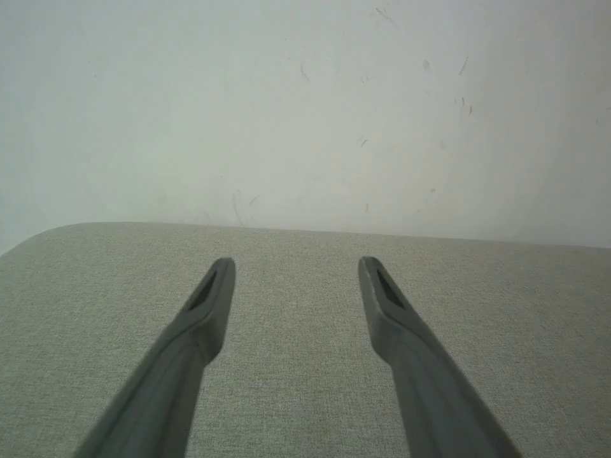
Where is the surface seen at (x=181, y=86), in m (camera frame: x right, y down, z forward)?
(-0.210, -0.243, 0.529)

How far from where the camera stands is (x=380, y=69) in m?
0.517

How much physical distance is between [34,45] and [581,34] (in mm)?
909

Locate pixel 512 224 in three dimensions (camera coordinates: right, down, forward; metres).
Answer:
(0.444, -0.009, 0.664)

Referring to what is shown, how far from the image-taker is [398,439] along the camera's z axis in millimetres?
219

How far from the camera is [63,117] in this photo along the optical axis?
1.816ft

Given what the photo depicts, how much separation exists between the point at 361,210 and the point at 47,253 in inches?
20.29

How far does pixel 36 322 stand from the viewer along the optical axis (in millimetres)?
293

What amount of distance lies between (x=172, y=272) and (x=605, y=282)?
56.9 cm

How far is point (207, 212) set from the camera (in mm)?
649

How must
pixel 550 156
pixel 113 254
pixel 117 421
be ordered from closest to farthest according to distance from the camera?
pixel 117 421
pixel 113 254
pixel 550 156

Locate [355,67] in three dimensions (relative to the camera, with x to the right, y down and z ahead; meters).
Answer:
(0.084, -0.269, 0.515)

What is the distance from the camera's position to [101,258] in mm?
399

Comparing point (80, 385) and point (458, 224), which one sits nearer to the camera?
point (80, 385)

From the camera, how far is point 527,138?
575 millimetres

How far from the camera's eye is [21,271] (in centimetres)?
37.3

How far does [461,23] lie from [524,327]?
0.463 m

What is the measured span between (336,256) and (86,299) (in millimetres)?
289

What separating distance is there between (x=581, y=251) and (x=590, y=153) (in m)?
0.226

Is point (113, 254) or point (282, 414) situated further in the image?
point (113, 254)

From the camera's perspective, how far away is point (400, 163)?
59.7cm

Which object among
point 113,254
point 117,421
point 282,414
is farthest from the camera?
point 113,254
